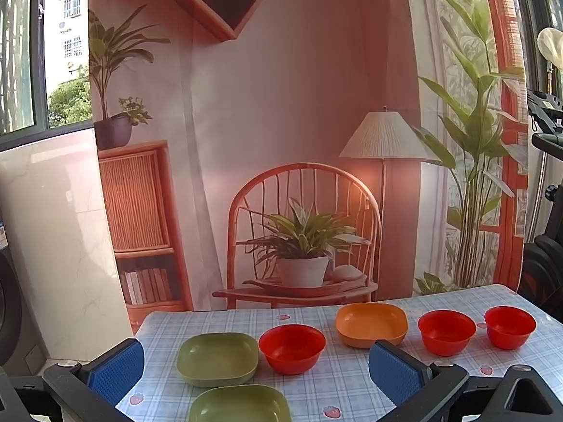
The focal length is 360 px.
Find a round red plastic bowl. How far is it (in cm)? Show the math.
Position in the image: (292, 349)
Edges: (260, 349), (322, 349)
Size in pixels = 322 − 260 = 62 px
True size ≈ 11.1 cm
Distance = focal length × true size / size in pixels = 360 × 11.1 / 62 = 64.5 cm
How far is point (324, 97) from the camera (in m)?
0.813
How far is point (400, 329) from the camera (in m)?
0.669
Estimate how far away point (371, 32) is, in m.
0.743
